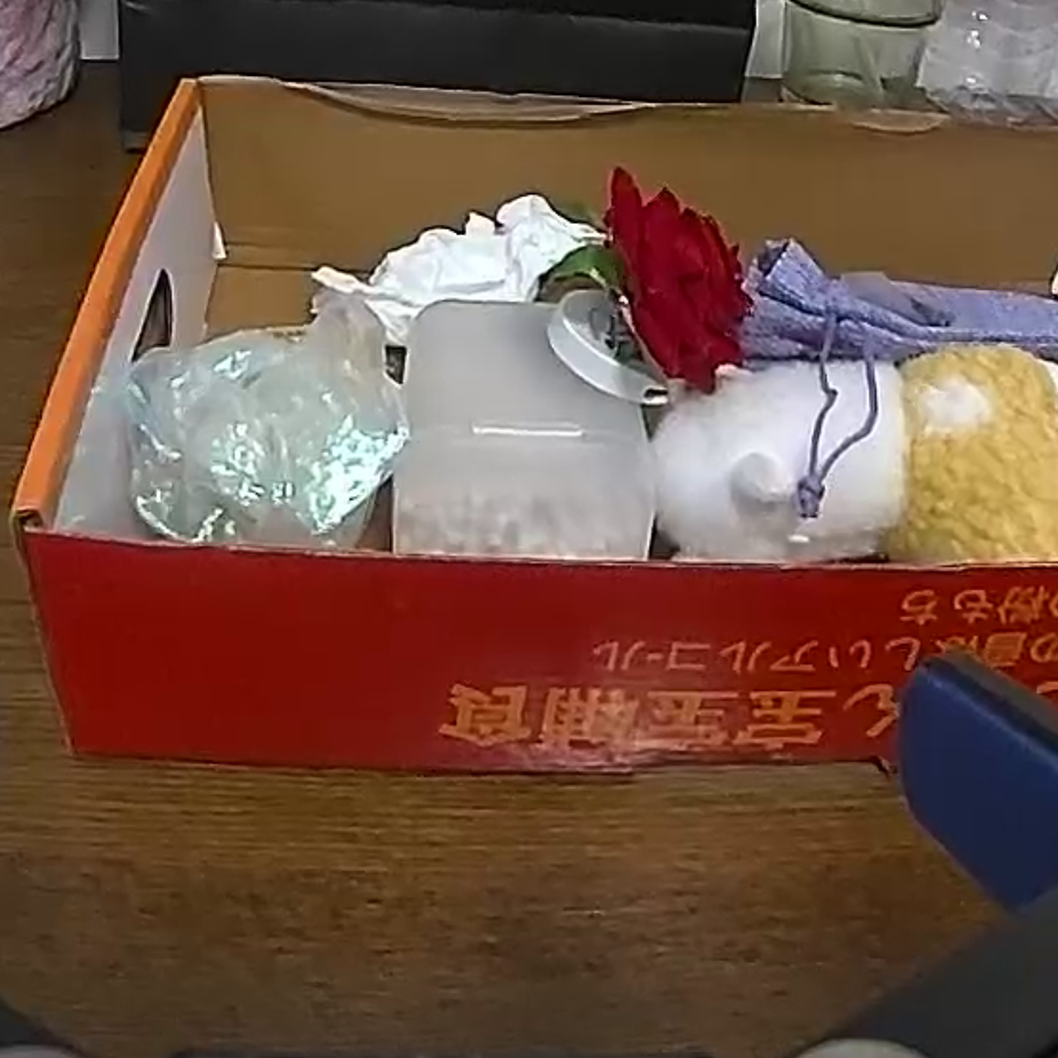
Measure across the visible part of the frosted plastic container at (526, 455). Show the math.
Physical span ≈ 5.8 cm
Edge pixels: (412, 426), (647, 436)
Span in the image = √((647 - 412)² + (436 - 426)²) = 235 px
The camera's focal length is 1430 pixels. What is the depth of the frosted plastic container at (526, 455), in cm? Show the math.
Depth = focal length × physical span / span in the image = 1430 × 5.8 / 235 = 35.3 cm
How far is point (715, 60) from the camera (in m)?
0.553
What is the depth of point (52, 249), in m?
0.501
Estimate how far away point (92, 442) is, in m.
0.315
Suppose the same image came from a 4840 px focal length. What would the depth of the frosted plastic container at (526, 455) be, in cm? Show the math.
Depth = focal length × physical span / span in the image = 4840 × 5.8 / 235 = 119.5 cm
